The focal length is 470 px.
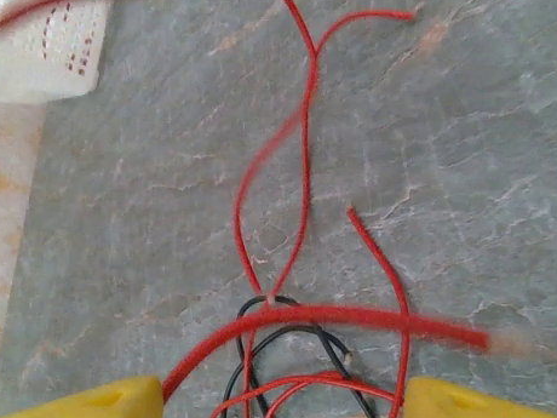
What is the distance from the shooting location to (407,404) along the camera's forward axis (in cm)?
9.0

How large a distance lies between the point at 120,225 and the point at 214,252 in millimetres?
138

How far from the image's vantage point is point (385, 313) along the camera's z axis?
210 millimetres

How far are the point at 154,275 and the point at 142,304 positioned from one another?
0.083ft

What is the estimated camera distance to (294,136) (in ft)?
0.893

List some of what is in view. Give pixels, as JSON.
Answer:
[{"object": "raised red strand", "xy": [303, 320]}]

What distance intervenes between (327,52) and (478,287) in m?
0.153

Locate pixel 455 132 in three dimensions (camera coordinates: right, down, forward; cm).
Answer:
(7.6, -3.3, 20.2)

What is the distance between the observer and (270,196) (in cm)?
27.8

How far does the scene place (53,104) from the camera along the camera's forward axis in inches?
23.20

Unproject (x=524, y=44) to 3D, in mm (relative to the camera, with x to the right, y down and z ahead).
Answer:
(98, -66, 188)

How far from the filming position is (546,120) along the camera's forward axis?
17.7cm

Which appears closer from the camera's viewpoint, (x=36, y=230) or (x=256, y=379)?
(x=256, y=379)

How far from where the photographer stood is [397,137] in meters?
0.223

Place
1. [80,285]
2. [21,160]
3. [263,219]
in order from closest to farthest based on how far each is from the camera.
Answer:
[263,219] → [80,285] → [21,160]

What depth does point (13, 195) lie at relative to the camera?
0.659 m

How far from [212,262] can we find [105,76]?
28.1cm

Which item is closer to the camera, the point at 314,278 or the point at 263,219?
the point at 314,278
